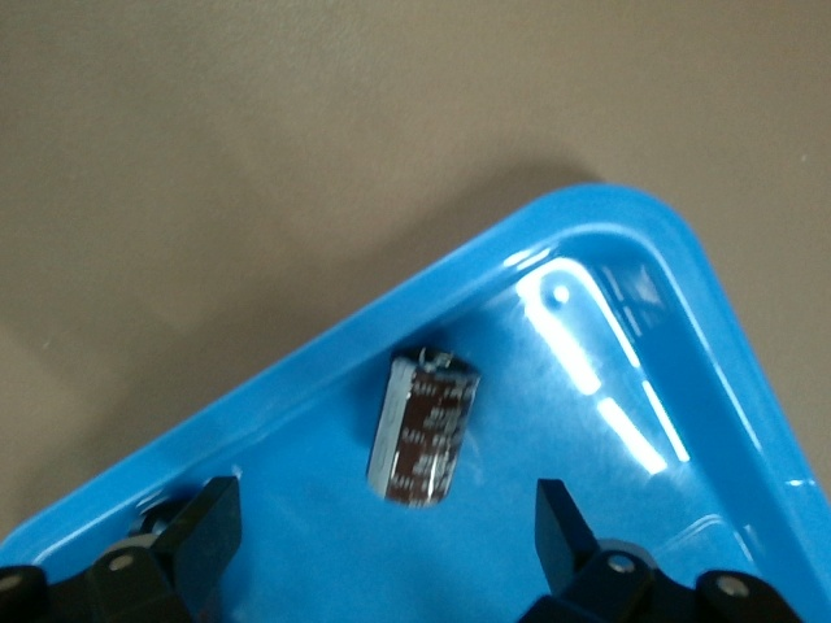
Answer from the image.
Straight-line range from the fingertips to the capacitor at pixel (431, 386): 5cm.
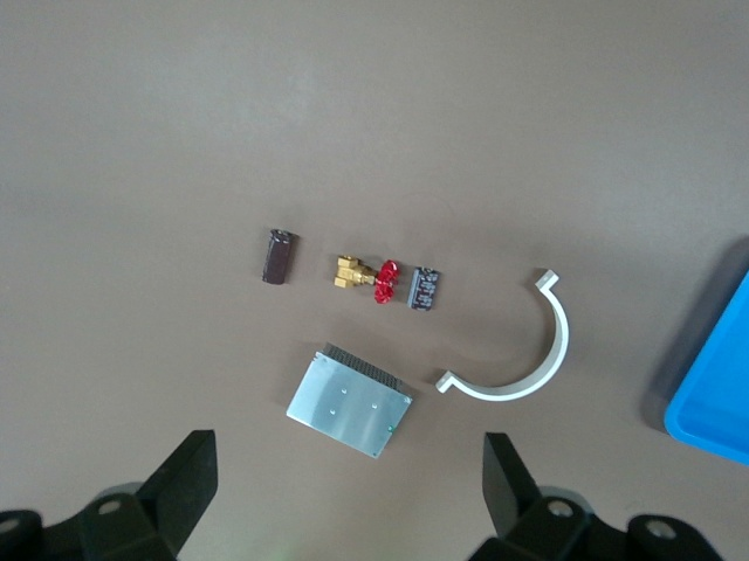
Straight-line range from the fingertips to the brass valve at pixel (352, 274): 38cm.
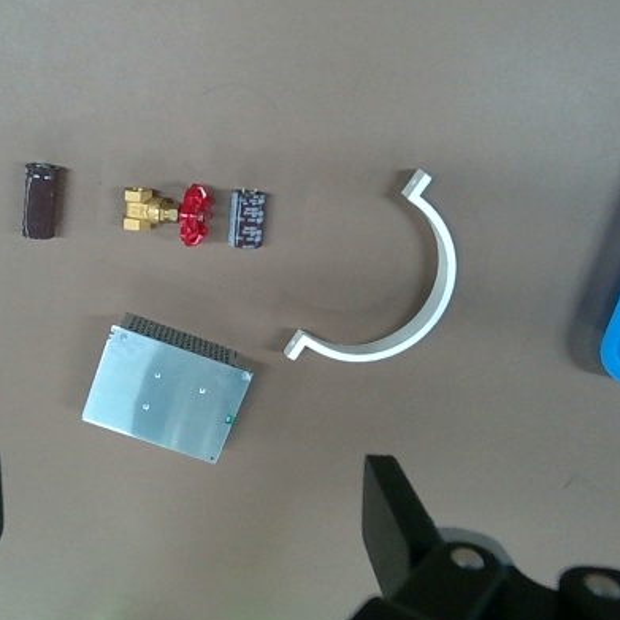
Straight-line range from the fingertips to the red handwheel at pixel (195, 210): 35cm.
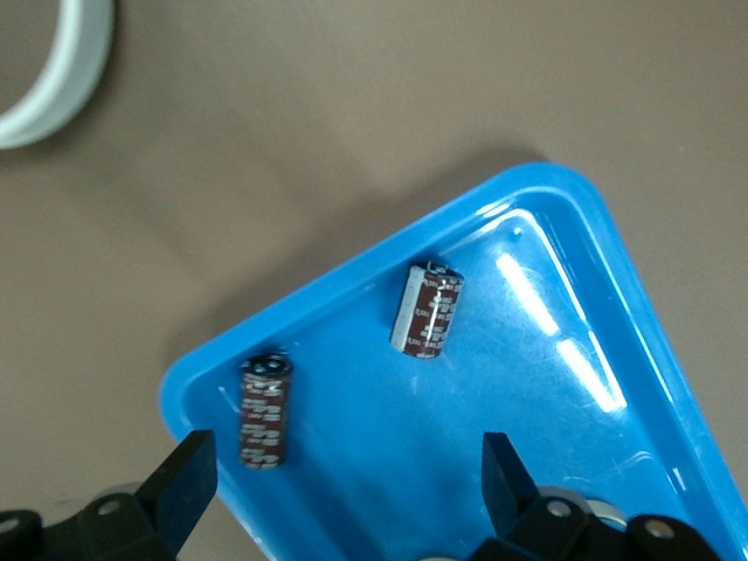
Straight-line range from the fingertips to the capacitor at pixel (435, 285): 10cm.
